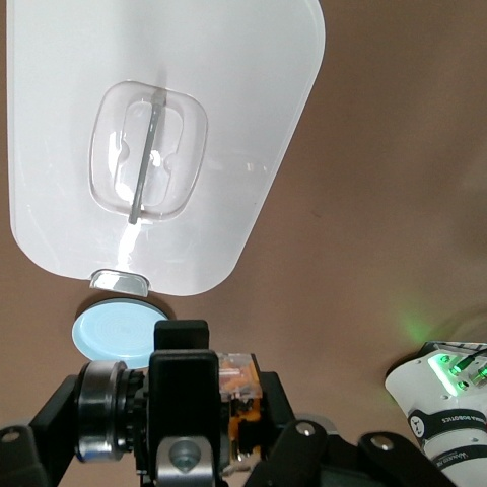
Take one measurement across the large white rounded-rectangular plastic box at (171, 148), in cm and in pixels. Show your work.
Actual span ≈ 24.3 cm
Edge pixels: (7, 148), (286, 148)
Span in pixels = 286 − 7 = 279 px
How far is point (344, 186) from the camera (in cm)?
54.4
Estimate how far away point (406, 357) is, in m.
0.79
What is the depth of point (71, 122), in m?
0.33
